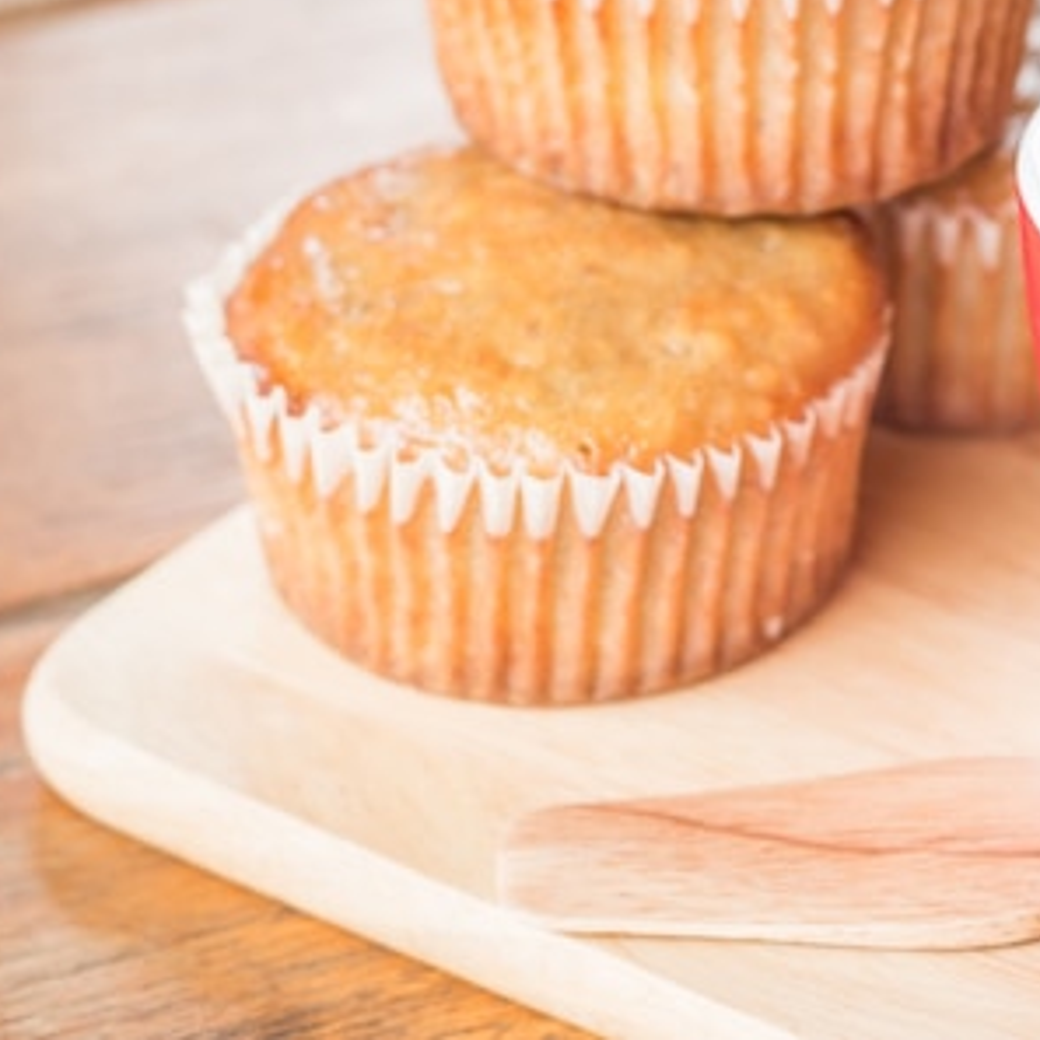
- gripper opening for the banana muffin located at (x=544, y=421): 6.2 cm
